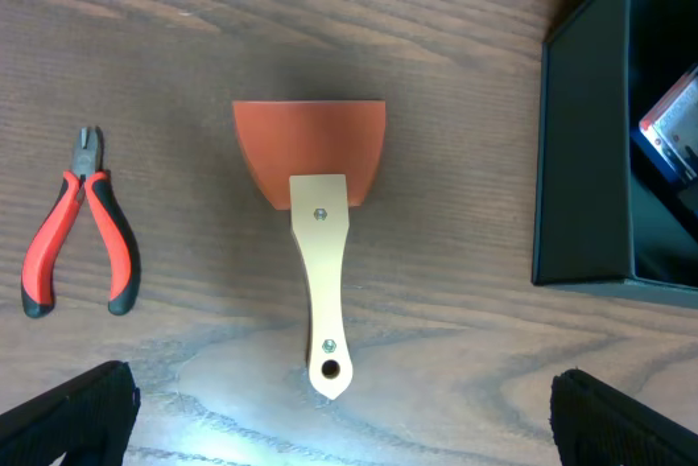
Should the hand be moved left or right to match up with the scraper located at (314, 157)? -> left
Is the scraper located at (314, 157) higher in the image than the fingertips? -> yes
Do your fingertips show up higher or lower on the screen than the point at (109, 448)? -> higher
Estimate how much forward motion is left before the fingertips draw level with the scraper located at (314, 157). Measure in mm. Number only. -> 187
